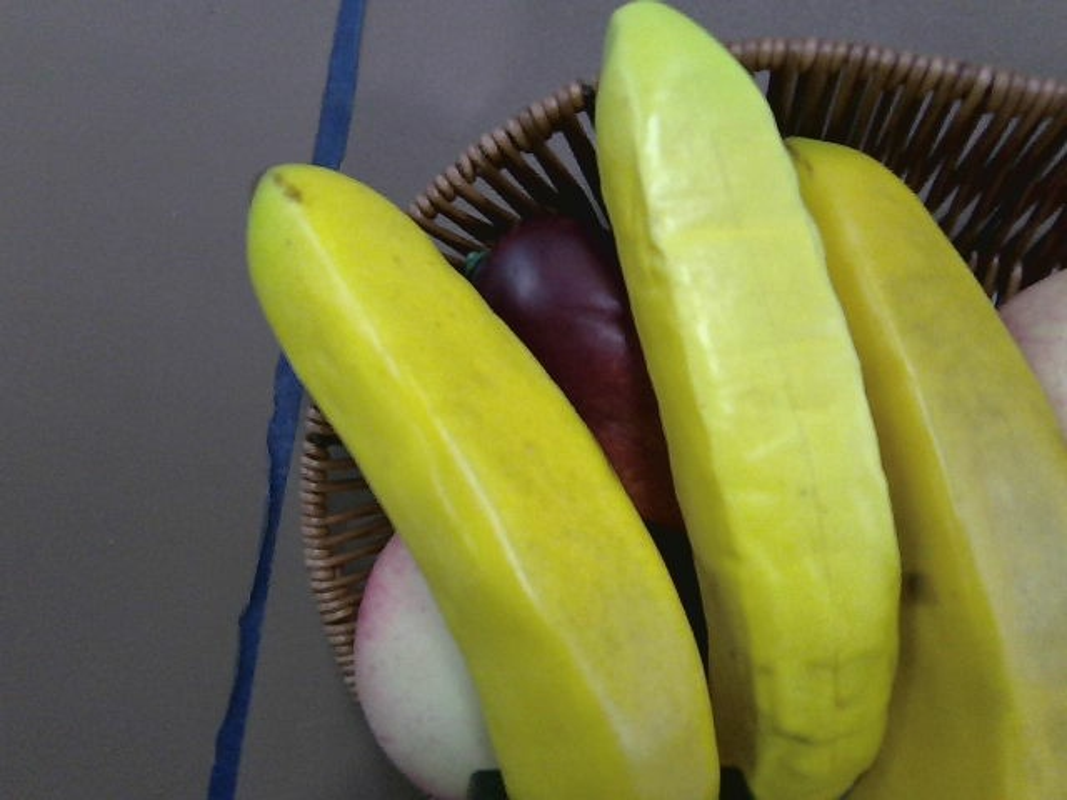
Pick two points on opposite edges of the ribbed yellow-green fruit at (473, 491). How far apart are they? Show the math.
Real span ≈ 3.8 cm
Endpoints: (401, 529), (589, 433)
Span in pixels = √((589 - 401)² + (529 - 433)²) = 211 px
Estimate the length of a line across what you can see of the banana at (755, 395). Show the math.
Real span ≈ 3.6 cm
Endpoints: (663, 414), (859, 374)
Span in pixels = √((859 - 663)² + (414 - 374)²) = 200 px
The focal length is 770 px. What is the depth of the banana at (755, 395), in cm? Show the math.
Distance from the camera = focal length · real span / span in pixels = 770 · 3.6 / 200 = 13.9 cm
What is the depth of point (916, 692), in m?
0.15
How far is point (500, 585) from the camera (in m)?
0.12
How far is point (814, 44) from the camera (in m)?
0.17
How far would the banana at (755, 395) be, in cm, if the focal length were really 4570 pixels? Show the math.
Distance from the camera = focal length · real span / span in pixels = 4570 · 3.6 / 200 = 82.3 cm
